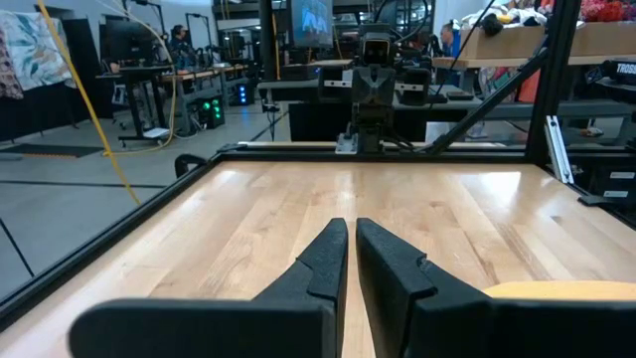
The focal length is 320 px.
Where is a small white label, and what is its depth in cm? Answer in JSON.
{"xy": [619, 193], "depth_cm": 68.9}
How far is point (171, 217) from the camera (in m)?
0.52
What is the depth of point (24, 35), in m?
4.51
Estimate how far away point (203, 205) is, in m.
0.56
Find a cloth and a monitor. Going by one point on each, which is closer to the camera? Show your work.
Cloth: pixel (41, 68), depth ≈ 469.9 cm
Monitor: pixel (131, 38), depth ≈ 380.0 cm
Depths: 380.0 < 469.9
Closer to the camera: monitor
